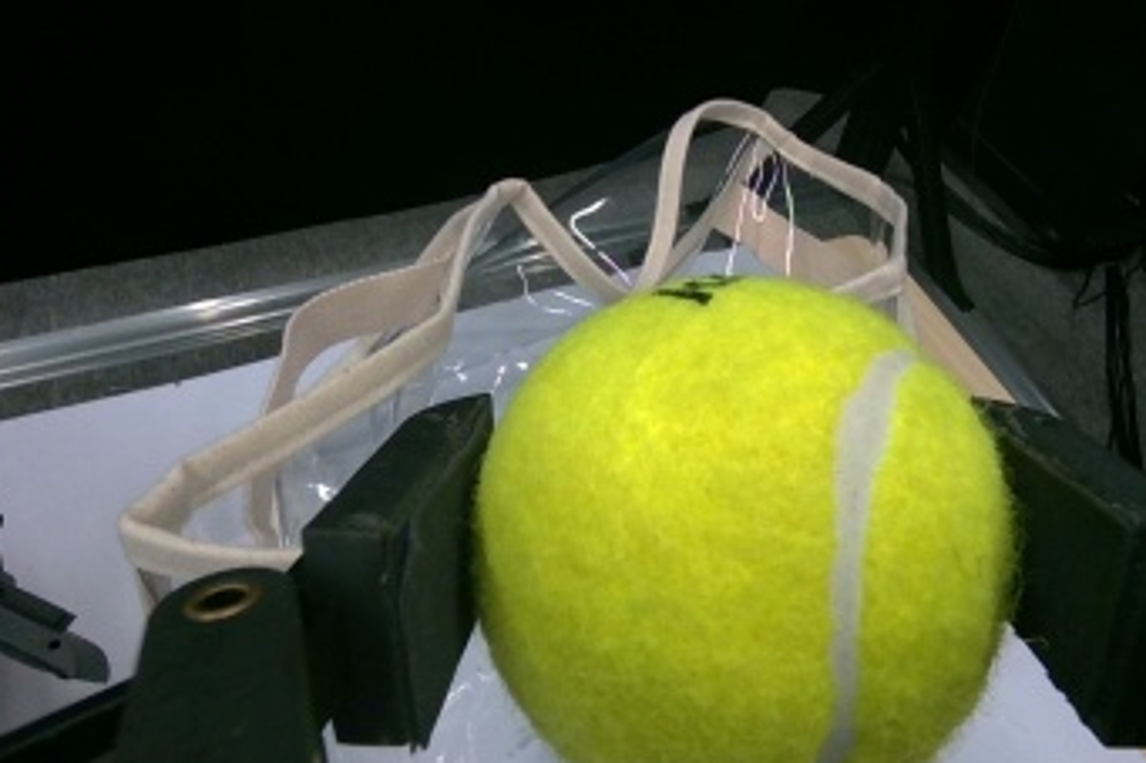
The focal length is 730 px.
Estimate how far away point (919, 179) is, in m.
1.374
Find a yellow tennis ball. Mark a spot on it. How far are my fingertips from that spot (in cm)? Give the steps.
Where the fingertips would meet: pixel (724, 458), depth: about 11.2 cm
Yellow tennis ball: pixel (737, 539), depth: about 7.0 cm
Forward = object depth - fingertip depth = 7.0 - 11.2 = -4.2 cm
Right of the fingertips: about -0.2 cm
Down from the fingertips: about 0.5 cm
Total distance = sqrt(forward^2 + right^2 + down^2) = sqrt((-4.2)^2 + (-0.2)^2 + 0.5^2) = 4.2 cm
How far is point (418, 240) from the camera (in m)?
1.293
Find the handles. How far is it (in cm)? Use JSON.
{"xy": [418, 294], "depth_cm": 26.2}
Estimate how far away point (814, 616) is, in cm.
7.0
